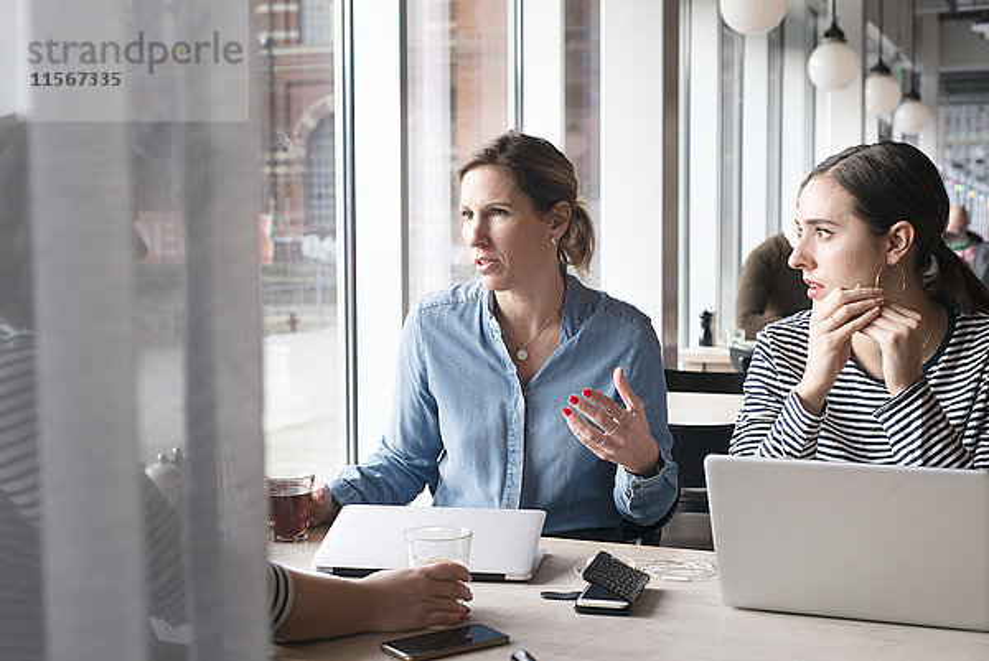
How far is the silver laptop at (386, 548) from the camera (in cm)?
159.3
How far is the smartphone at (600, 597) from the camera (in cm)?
137.9
